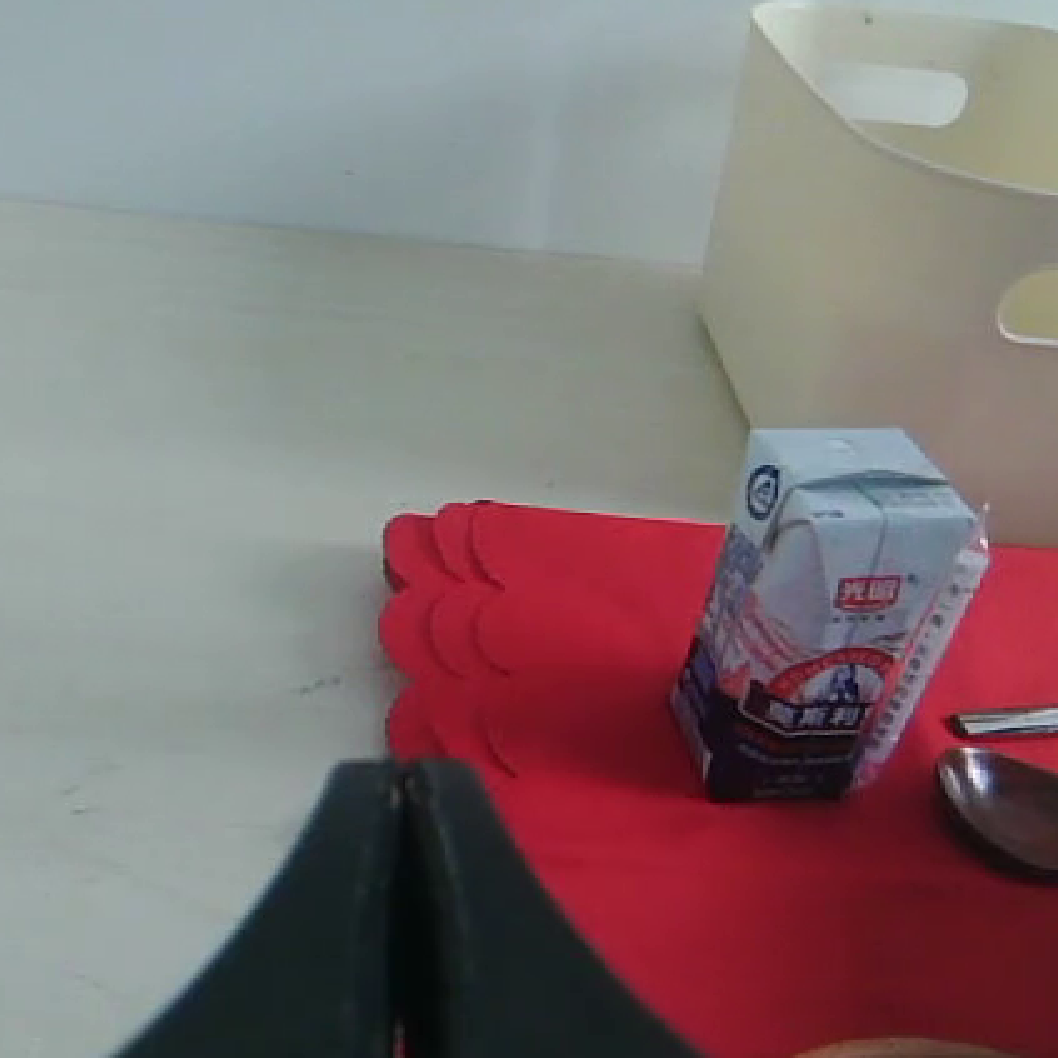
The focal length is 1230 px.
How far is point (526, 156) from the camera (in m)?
0.652
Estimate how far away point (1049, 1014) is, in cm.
30.4
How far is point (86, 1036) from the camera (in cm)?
28.8
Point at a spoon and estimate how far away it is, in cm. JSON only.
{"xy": [1036, 816], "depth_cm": 35.1}
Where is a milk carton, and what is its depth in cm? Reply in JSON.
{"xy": [851, 559], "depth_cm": 29.5}
